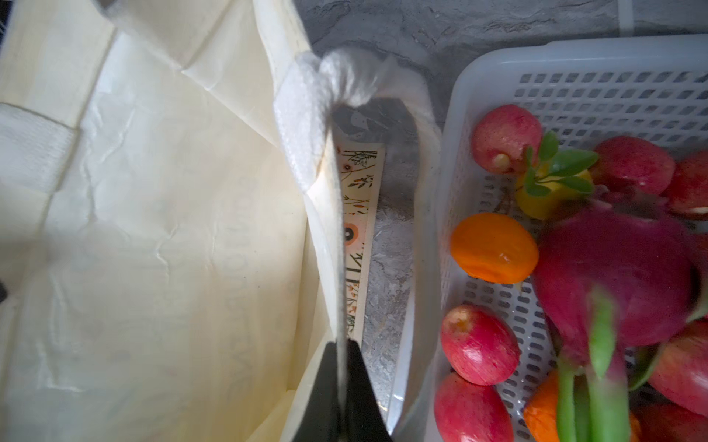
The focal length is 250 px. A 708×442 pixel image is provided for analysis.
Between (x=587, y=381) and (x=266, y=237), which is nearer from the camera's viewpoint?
(x=587, y=381)

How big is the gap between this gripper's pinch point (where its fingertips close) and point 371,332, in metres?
0.225

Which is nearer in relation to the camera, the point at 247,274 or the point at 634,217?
the point at 634,217

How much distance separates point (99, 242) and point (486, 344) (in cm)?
30.3

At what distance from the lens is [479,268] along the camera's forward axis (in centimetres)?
19.8

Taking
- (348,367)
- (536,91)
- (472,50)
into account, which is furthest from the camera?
(472,50)

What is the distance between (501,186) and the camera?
0.275 meters

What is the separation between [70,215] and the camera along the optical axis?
0.155m

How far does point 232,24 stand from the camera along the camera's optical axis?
12.5 cm

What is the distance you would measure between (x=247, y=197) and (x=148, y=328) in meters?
0.134

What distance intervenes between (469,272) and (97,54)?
27.3 centimetres

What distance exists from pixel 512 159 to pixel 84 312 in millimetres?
357

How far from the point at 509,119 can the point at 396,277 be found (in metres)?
0.190

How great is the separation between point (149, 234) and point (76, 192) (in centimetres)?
5.5

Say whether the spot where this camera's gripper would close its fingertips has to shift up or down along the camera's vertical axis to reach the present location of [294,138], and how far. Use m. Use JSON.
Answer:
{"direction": "up", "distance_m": 0.074}

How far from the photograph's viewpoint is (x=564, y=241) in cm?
18.2

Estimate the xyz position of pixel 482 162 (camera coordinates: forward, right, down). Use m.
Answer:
(0.238, 0.134, -0.047)

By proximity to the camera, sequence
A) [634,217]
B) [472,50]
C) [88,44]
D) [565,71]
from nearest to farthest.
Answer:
[88,44] < [634,217] < [565,71] < [472,50]

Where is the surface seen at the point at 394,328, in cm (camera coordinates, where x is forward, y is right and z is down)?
(29.2, 6.1, 12.6)

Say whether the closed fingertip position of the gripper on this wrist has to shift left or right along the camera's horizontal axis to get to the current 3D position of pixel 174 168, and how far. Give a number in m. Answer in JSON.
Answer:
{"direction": "left", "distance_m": 0.125}

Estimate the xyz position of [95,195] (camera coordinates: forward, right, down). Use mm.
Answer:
(159, -159, -12)

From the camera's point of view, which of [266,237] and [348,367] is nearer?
[348,367]

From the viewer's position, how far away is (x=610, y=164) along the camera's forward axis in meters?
0.209

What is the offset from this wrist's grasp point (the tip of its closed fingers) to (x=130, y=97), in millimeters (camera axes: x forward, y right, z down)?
(47, -120, -114)

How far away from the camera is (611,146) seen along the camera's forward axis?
0.213 metres

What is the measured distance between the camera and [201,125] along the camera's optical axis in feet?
0.594

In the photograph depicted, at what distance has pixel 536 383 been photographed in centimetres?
23.5
